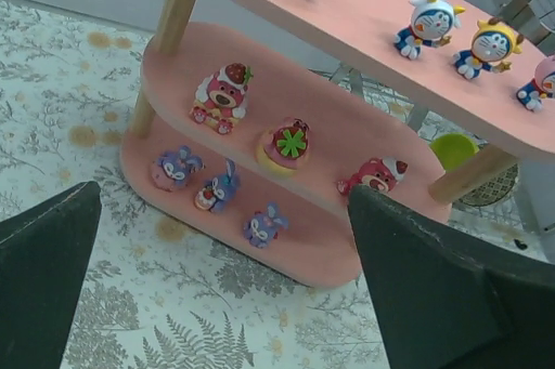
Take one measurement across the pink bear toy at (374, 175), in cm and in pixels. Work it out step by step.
Actual size: about 5.7 cm
Endpoints: (346, 178), (404, 172)
Size in pixels = sqrt((404 - 346)^2 + (178 - 172)^2) = 58 px
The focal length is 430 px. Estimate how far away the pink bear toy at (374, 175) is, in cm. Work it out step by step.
Depth = focal length * actual size / size in pixels = 430 * 5.7 / 58 = 42.3 cm
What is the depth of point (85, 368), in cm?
44.3
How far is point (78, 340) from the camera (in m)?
0.46
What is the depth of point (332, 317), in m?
0.57
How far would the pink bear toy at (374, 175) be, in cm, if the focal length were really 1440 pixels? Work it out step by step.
Depth = focal length * actual size / size in pixels = 1440 * 5.7 / 58 = 141.5 cm
